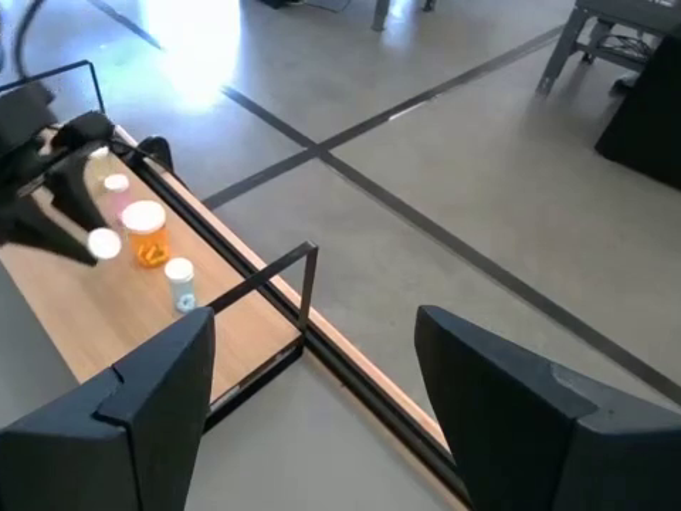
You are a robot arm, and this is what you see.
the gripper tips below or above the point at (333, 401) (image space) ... above
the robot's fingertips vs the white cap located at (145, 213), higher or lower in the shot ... lower
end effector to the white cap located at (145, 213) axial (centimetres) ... 38.2
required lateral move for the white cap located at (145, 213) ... left
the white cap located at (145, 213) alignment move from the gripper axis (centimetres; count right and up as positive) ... (-15.8, -7.5)
